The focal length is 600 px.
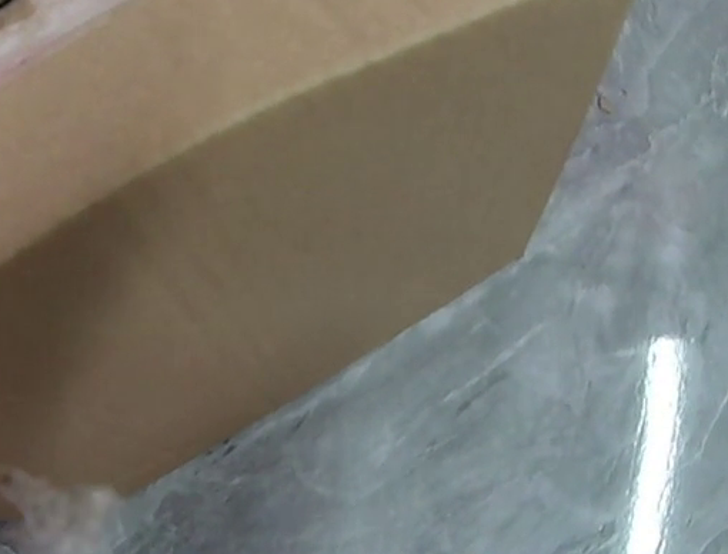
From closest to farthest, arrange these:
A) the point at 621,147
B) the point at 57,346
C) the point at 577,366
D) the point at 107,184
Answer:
the point at 107,184, the point at 57,346, the point at 577,366, the point at 621,147

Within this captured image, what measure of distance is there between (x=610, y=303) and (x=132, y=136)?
8.48 inches

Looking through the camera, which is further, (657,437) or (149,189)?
(657,437)

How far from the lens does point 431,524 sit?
0.212 meters

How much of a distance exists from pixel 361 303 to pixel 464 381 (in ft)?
0.237

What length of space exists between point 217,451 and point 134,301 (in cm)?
13.2

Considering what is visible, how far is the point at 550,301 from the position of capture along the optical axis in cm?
24.5

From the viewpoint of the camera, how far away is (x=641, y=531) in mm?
207

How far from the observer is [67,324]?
0.330ft

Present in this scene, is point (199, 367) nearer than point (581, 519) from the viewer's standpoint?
Yes

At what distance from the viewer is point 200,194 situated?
0.094 meters

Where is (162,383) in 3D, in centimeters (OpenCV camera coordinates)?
(-5.2, 2.7, 14.7)

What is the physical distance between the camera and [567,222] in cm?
25.9

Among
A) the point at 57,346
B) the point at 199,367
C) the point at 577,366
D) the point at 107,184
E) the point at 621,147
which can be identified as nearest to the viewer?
the point at 107,184

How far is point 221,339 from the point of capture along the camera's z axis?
146 mm

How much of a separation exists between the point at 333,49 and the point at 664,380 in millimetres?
209

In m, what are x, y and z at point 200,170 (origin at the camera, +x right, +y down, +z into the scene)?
(-0.025, -0.016, 0.089)

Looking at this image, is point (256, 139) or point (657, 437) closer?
point (256, 139)

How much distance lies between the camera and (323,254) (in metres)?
0.138

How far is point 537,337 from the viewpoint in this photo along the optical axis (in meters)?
0.239

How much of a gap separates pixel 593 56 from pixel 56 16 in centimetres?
11.7

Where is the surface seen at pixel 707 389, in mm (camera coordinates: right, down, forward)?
(151, 47, 228)

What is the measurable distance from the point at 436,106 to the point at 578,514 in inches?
6.89
